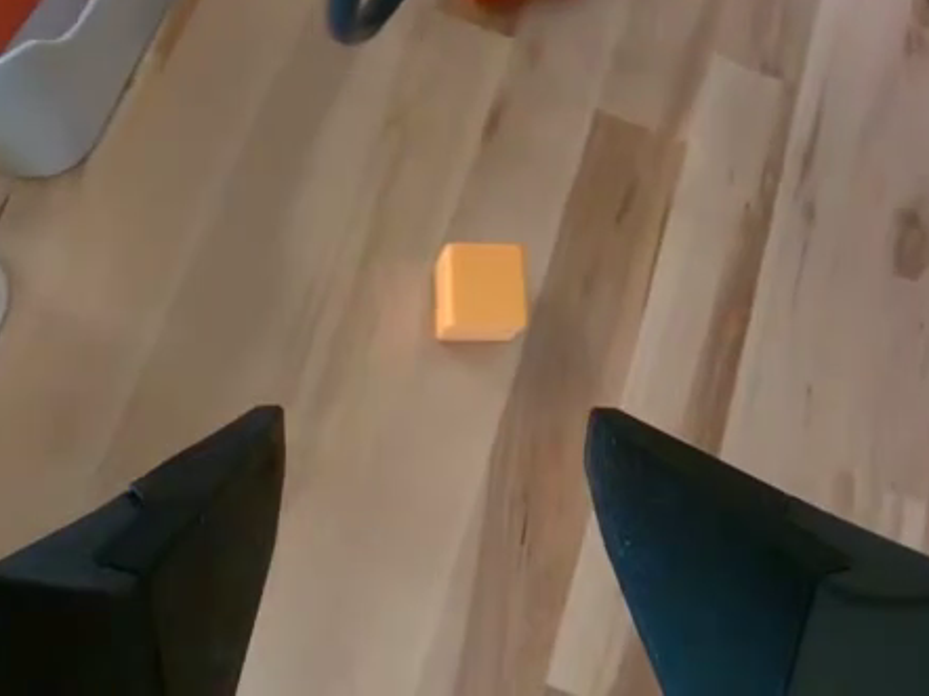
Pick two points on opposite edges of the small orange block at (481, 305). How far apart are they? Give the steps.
True size ≈ 3.4 cm
Opposite edges: (481, 244), (481, 339)
Size in pixels = 339 − 244 = 95 px
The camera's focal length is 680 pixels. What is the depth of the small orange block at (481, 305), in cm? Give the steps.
Depth = focal length × true size / size in pixels = 680 × 3.4 / 95 = 24.3 cm
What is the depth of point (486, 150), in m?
0.28
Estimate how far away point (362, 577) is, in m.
0.24
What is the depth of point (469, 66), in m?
0.29
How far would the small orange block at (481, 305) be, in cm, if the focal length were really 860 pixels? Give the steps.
Depth = focal length × true size / size in pixels = 860 × 3.4 / 95 = 30.8 cm
